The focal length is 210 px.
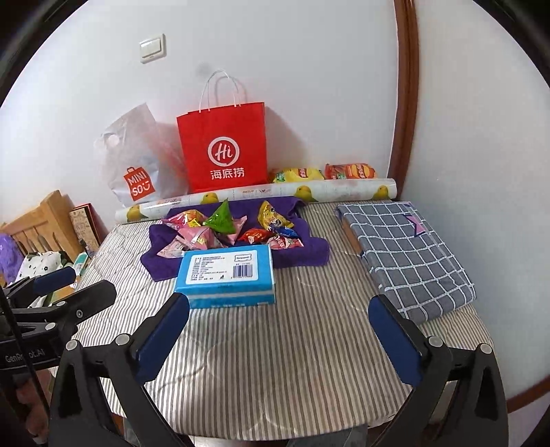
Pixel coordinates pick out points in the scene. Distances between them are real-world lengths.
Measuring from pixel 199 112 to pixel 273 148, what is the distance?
268 millimetres

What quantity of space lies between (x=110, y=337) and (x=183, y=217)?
301 millimetres

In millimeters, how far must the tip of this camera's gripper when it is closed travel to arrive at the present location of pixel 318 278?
261

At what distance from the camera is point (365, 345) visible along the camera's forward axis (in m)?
0.266

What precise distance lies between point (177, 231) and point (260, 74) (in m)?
0.487

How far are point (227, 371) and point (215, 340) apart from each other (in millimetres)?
55

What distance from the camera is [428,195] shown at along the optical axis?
55.6cm

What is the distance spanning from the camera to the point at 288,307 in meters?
0.330

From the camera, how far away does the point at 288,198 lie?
0.539 m

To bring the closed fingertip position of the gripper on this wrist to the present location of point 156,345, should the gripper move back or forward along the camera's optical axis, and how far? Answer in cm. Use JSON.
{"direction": "back", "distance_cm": 5.9}

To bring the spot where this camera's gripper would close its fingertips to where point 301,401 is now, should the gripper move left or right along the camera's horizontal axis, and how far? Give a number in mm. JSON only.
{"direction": "right", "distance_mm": 27}

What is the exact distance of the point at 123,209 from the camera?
0.519 meters

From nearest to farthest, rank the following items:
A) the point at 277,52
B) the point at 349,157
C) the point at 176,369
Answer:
the point at 176,369 → the point at 277,52 → the point at 349,157

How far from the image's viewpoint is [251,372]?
245mm

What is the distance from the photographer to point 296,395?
21.7 cm

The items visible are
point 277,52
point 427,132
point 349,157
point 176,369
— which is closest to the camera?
point 176,369

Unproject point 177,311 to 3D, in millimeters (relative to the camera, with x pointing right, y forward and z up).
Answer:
(-52, 94, -39)

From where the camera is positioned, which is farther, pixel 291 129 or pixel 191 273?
pixel 291 129

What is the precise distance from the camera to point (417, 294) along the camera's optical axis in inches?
11.91

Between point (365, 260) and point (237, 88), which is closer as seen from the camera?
point (365, 260)

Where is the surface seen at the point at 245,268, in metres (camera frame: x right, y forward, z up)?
(-0.052, 0.321, -0.053)

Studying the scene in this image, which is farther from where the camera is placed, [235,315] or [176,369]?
[235,315]

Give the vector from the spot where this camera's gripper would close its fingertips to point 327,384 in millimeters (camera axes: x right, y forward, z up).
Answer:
(62, 98, -163)

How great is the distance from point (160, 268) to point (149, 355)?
353mm

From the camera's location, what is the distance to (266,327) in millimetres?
301

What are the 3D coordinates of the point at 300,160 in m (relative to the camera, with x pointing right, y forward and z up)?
(0.069, 0.670, 0.244)

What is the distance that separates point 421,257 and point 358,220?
163mm
